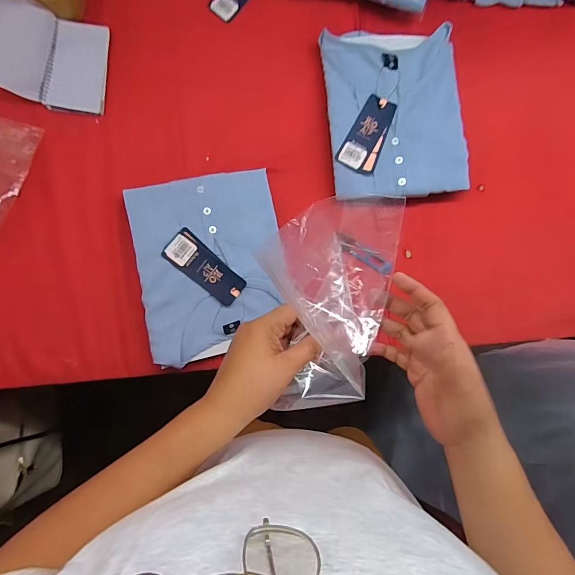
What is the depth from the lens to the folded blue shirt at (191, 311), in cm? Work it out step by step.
Opposite edges: (191, 178), (222, 353)
Real span across the line of sight ≈ 26.0 cm
Span in the image = √((222 - 191)² + (353 - 178)²) = 178 px
Focal length ≈ 370 px
Depth = focal length · real span / span in the image = 370 · 26.0 / 178 = 54.0 cm
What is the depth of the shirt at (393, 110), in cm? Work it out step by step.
Opposite edges: (387, 37), (387, 196)
Real span across the line of sight ≈ 24.8 cm
Span in the image = 196 - 37 = 159 px
Depth = focal length · real span / span in the image = 370 · 24.8 / 159 = 57.7 cm
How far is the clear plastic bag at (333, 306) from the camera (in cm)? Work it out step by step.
Opposite edges: (332, 197), (332, 405)
Real span across the line of sight ≈ 22.4 cm
Span in the image = 405 - 197 = 208 px
Depth = focal length · real span / span in the image = 370 · 22.4 / 208 = 39.8 cm
